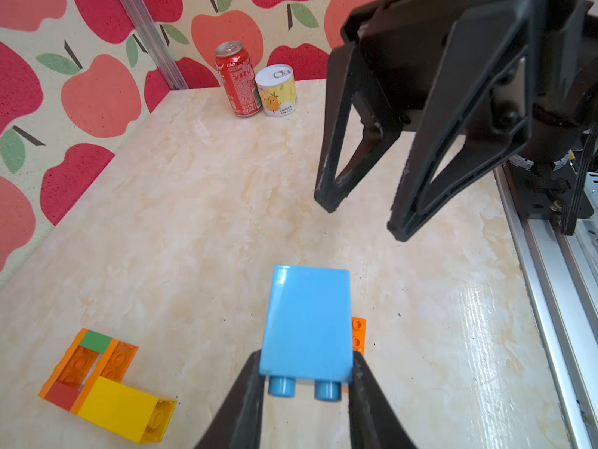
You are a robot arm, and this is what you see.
1. Is the light blue lego brick at (308,328) small enough across to fit a 0.6 in opening? Answer yes or no.
no
2. From the camera, how far is the light blue lego brick at (308,328)? (Unit: inches) Round it.
3
